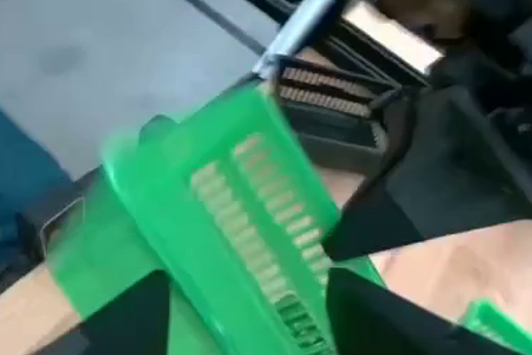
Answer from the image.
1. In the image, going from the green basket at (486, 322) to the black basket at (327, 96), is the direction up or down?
up
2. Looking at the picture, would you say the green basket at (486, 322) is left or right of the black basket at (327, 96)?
right
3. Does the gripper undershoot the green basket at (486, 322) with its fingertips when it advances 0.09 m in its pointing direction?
yes
